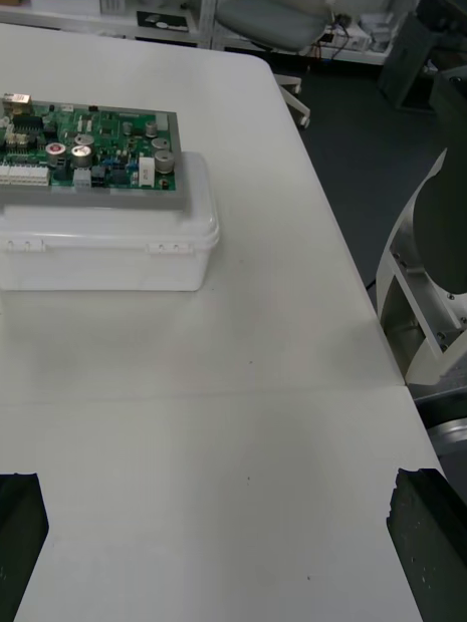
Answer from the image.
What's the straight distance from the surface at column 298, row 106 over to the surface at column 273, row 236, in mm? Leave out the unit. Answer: 1996
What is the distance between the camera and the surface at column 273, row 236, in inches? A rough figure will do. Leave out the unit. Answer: 23
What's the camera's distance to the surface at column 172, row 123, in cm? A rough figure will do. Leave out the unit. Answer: 44
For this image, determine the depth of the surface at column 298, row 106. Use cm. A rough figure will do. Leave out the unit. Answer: 225
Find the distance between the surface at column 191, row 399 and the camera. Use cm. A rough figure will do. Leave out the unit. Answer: 41
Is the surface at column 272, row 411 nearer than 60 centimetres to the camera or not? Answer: Yes
